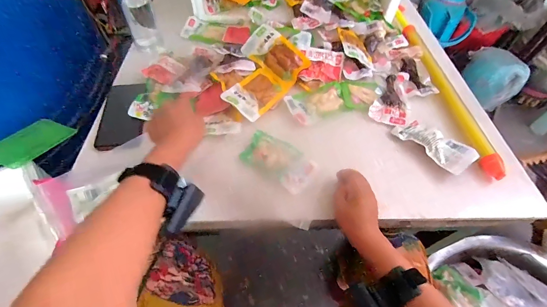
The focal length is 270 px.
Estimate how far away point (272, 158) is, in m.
0.465
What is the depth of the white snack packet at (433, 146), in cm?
51.1
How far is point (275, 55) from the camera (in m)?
0.593
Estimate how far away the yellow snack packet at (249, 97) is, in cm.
55.3
